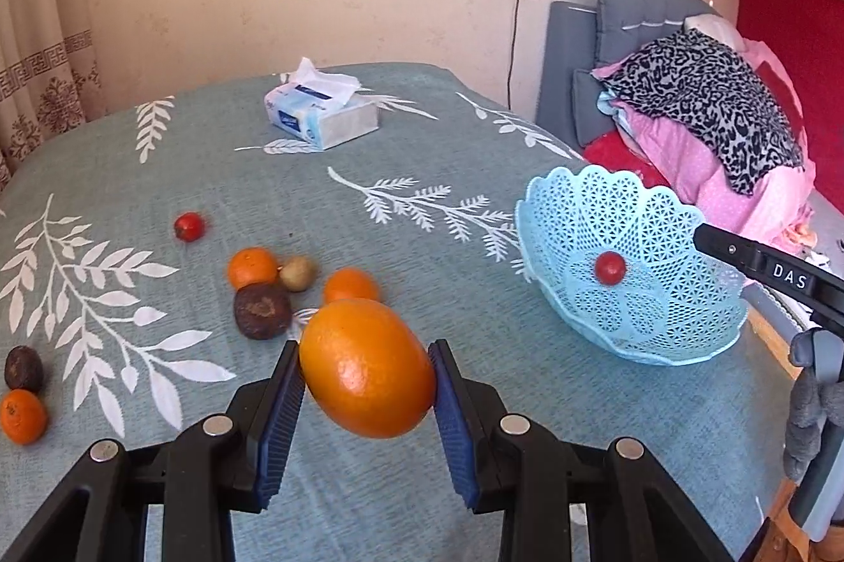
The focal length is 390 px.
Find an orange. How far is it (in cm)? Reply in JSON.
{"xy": [368, 369], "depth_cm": 9.6}
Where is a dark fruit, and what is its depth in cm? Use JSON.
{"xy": [261, 306], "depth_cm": 25.3}
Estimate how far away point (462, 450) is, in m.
0.072
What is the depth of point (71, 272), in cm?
29.6
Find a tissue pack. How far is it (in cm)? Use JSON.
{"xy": [325, 122], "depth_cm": 42.9}
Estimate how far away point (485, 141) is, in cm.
47.0
